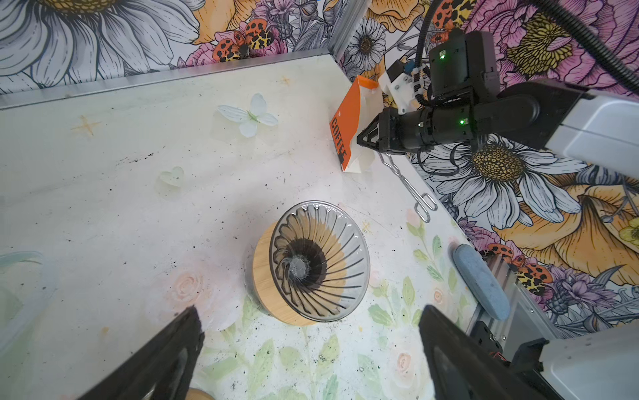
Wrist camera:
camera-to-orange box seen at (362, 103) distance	42.8 cm
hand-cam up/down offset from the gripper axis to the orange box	up by 3.7 cm
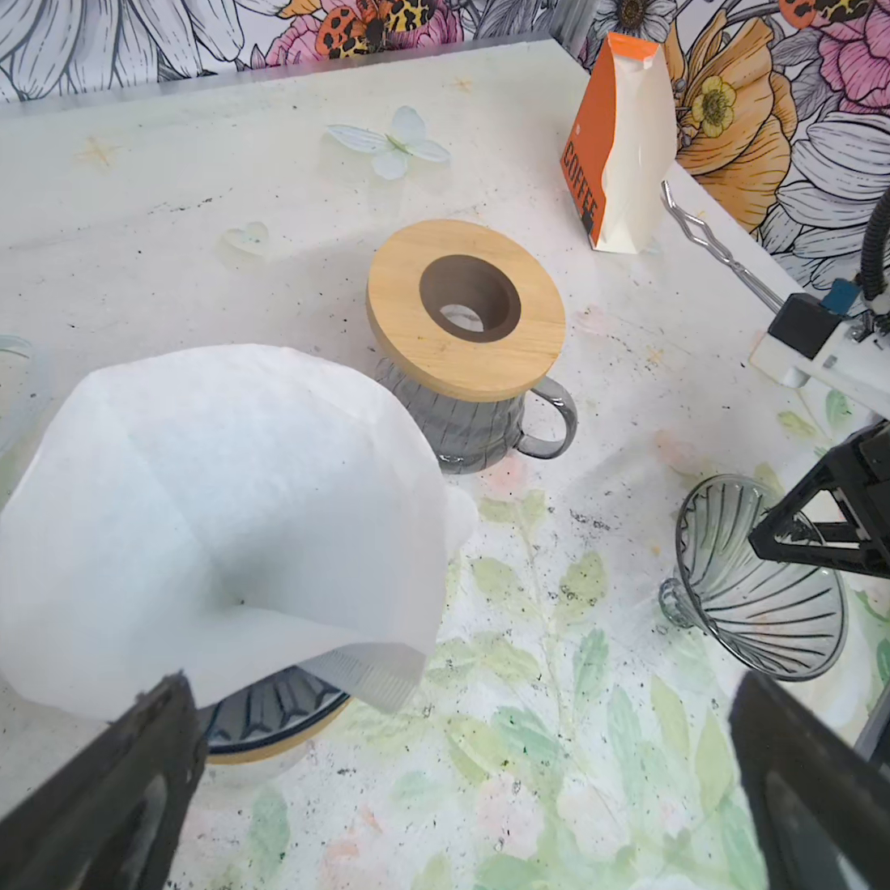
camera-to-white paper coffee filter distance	19.6 cm
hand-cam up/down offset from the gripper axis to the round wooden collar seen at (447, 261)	up by 0.7 cm
